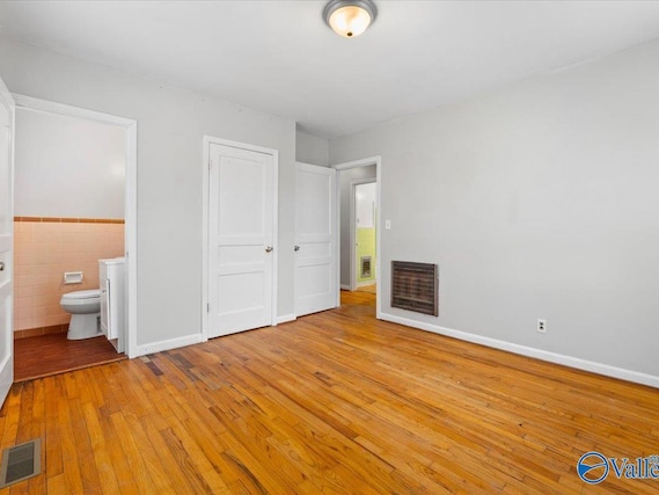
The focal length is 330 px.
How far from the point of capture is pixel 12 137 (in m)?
2.25

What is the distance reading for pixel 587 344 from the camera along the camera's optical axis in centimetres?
266

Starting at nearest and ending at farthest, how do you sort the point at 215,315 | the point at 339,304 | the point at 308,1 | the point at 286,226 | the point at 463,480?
the point at 463,480
the point at 308,1
the point at 215,315
the point at 286,226
the point at 339,304

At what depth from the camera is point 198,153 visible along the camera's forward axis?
3.20 meters

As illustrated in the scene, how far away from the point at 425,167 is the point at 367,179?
226cm

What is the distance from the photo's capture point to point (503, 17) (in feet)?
6.94

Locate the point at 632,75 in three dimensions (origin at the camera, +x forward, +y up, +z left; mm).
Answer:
(2443, 1264, -2234)

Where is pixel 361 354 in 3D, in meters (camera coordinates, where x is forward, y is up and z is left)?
(2.98, -0.96, -0.29)

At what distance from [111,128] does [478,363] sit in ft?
15.1

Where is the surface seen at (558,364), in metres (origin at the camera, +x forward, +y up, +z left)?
(2.78, -0.98, -1.92)

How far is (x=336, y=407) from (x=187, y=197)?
2310 millimetres

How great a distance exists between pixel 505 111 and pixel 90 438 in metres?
3.92

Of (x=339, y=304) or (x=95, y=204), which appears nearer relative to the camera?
(x=95, y=204)

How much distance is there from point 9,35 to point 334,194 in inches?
134

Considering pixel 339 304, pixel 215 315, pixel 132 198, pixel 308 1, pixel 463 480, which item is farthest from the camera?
pixel 339 304

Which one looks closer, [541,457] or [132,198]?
[541,457]

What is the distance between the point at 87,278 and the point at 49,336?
2.23ft

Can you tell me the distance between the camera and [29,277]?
3.41 metres

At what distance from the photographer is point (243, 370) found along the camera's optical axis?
8.53 ft

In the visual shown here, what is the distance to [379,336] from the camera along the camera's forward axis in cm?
350

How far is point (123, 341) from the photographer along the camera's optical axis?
9.59 ft

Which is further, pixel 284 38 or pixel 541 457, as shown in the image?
pixel 284 38

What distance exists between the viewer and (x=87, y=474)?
1.46 metres
